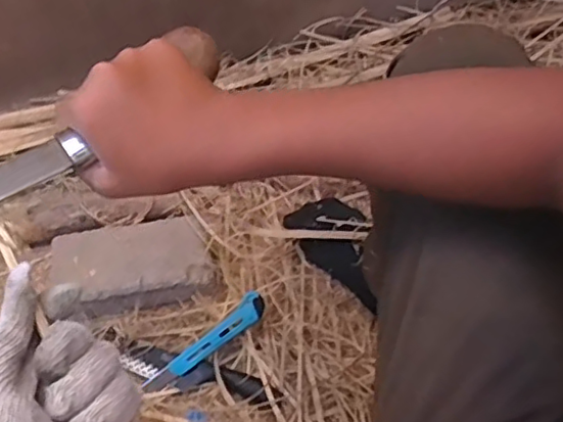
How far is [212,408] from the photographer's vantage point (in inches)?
30.36

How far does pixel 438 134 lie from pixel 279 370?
514 millimetres

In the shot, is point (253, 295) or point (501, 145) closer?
point (501, 145)

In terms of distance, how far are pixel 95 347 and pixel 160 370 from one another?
17.41 inches

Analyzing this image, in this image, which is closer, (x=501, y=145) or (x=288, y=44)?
(x=501, y=145)

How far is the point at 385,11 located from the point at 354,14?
0.05 m

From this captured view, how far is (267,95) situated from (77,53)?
2.262 ft

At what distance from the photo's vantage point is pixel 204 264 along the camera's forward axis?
832mm

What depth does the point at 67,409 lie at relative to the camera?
0.35 metres

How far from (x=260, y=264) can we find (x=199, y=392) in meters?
0.18

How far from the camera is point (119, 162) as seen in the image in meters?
0.40

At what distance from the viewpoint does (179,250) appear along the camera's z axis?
2.741 feet

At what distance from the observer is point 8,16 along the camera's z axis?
885 mm

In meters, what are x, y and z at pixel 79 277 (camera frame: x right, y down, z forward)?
(-0.264, 0.087, 0.826)

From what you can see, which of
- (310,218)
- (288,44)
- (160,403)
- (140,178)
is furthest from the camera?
(288,44)

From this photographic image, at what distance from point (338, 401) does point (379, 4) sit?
613mm

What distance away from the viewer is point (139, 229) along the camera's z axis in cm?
84.4

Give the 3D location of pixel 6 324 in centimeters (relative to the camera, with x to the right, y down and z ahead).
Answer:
(-15.8, 6.5, 36.2)

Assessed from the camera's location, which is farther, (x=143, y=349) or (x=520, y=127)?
(x=143, y=349)

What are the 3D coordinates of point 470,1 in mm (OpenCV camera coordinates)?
(300, -332, 1005)

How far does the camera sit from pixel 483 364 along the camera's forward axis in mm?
394

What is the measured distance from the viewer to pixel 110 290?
2.697 ft

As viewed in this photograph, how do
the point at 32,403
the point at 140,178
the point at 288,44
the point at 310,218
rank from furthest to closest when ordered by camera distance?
the point at 288,44 > the point at 310,218 > the point at 140,178 > the point at 32,403
